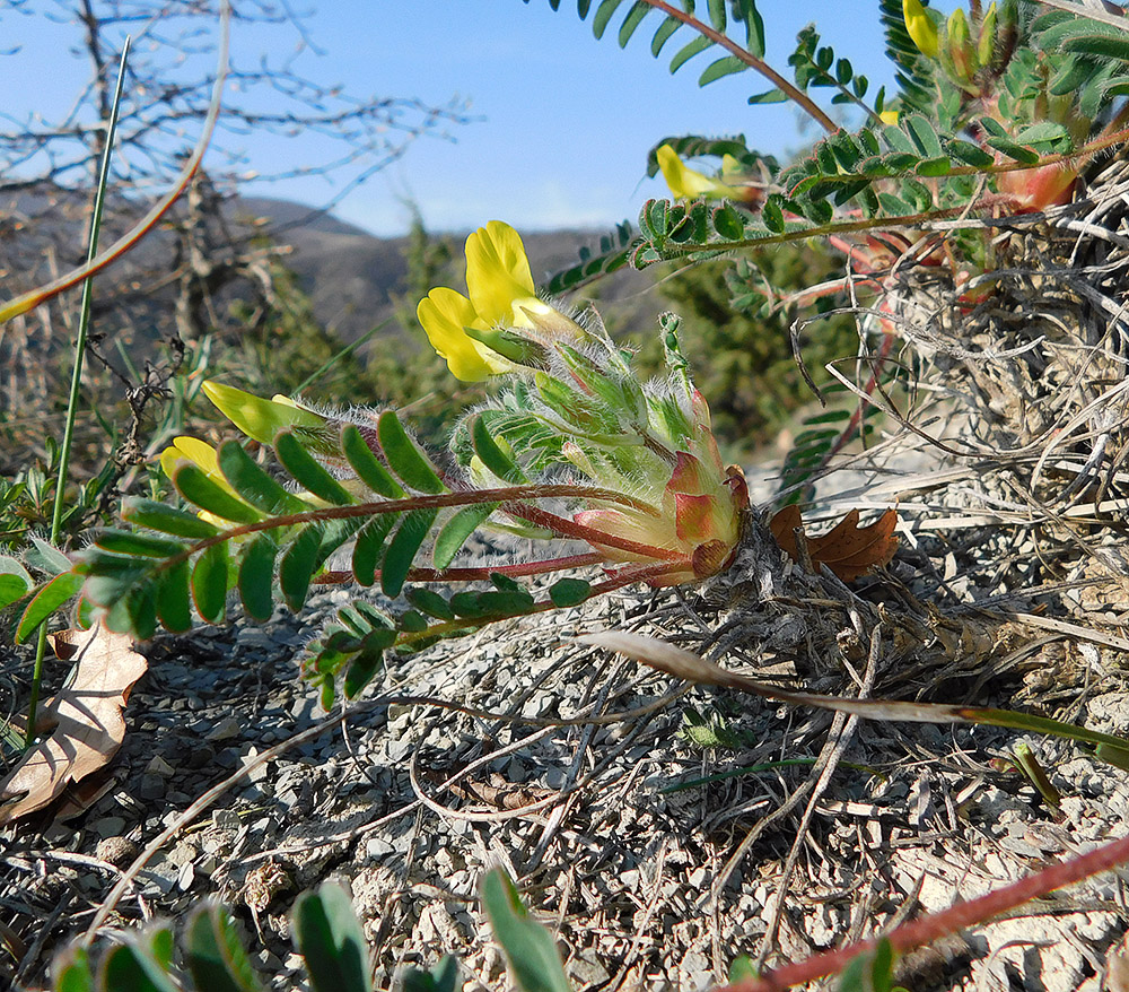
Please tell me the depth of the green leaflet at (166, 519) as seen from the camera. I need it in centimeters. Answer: 13.0
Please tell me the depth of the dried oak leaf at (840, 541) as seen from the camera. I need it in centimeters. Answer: 16.8
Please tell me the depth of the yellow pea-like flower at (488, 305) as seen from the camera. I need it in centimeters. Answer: 17.1
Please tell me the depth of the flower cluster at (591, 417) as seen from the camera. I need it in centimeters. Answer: 15.2
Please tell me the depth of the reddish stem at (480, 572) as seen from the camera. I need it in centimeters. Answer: 15.4
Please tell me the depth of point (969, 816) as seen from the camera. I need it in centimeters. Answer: 14.5
